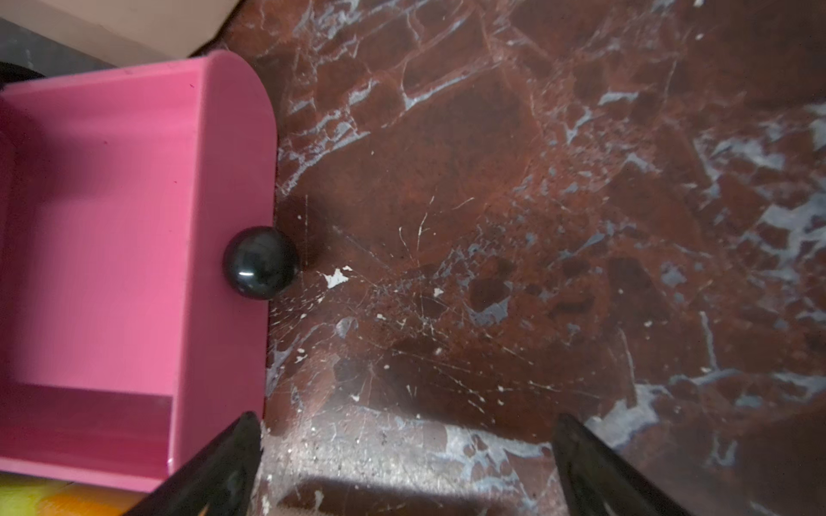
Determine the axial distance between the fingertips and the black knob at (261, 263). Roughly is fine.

The black knob at (261, 263) is 44 mm ahead.

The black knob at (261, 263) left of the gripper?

Yes

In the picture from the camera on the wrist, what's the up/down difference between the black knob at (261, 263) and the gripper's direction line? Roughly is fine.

About 33 mm up.

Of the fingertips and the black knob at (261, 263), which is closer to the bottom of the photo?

The fingertips are closer to the bottom edge than the black knob at (261, 263).

